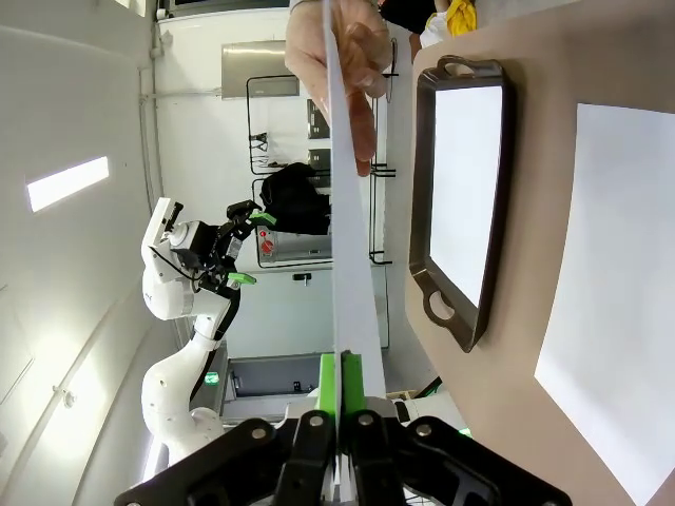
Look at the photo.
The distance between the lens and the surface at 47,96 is 1799 mm.
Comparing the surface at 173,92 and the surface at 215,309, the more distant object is the surface at 173,92.
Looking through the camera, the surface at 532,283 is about 386 mm away.
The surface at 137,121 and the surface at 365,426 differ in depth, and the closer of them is the surface at 365,426.
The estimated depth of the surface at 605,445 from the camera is 255 mm.
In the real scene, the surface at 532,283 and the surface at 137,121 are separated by 3975 mm, point to point.
